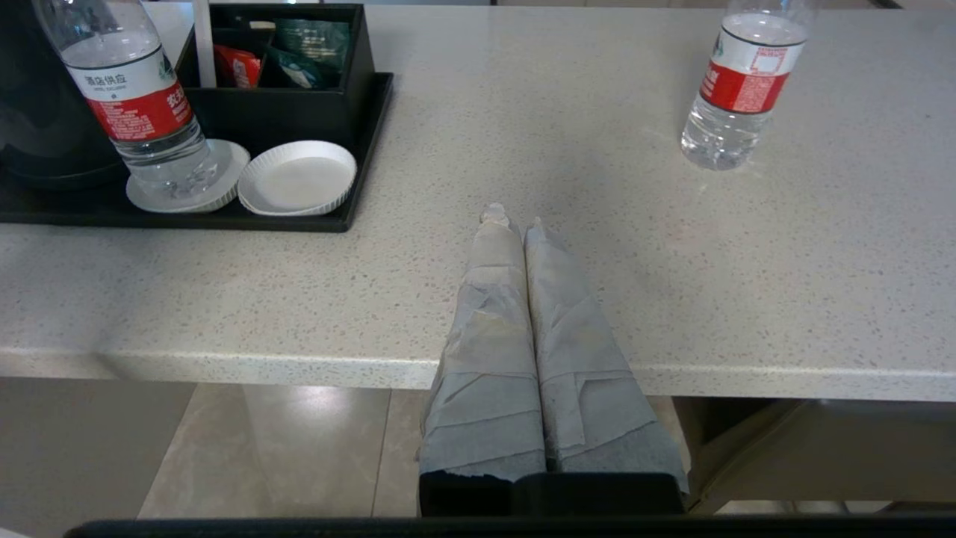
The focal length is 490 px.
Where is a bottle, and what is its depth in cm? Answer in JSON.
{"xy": [765, 28], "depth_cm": 35.6}
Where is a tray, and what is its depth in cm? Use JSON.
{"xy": [98, 206], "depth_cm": 41.1}
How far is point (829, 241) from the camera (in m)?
0.379
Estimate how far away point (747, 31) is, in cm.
36.2
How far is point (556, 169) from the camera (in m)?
0.445
